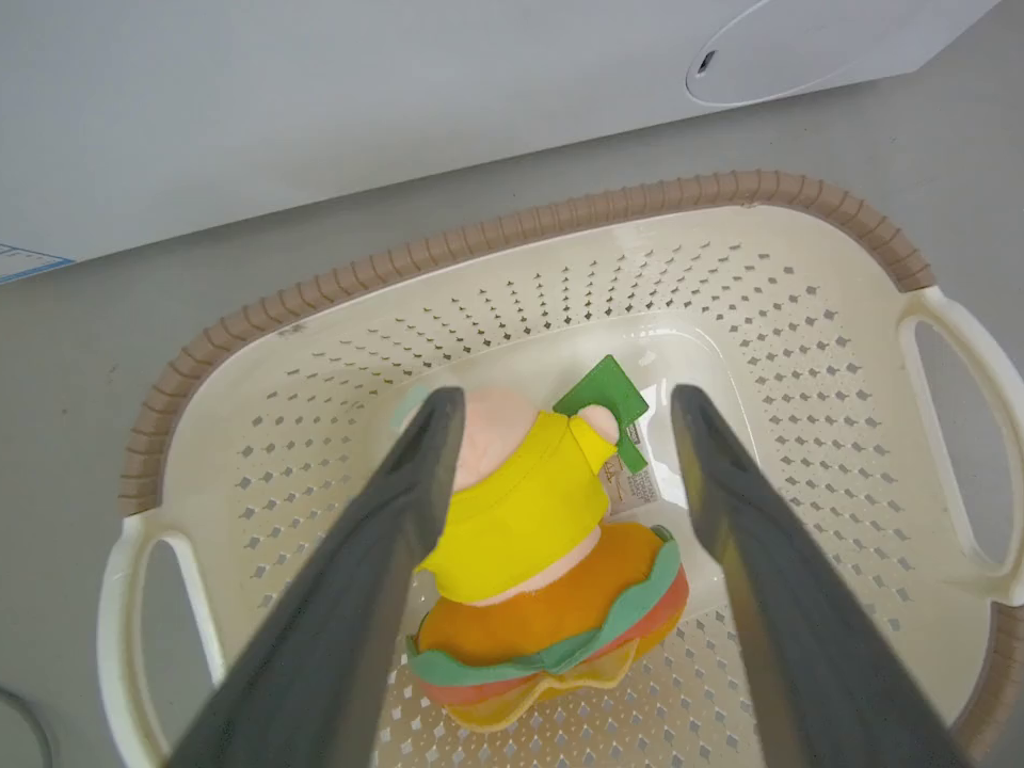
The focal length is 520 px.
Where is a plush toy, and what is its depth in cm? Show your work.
Location: (561, 582)
Opposite edges: (530, 705), (589, 406)
Span in pixels = √((589 − 530)² + (705 − 406)²) = 305 px
Actual span ≈ 13.7 cm
Distance = focal length × actual span / span in pixels = 520 × 13.7 / 305 = 23.4 cm
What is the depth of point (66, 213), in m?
0.27
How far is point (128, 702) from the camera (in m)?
0.15
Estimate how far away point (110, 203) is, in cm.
26.7
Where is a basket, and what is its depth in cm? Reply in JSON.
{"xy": [736, 278], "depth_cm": 26.5}
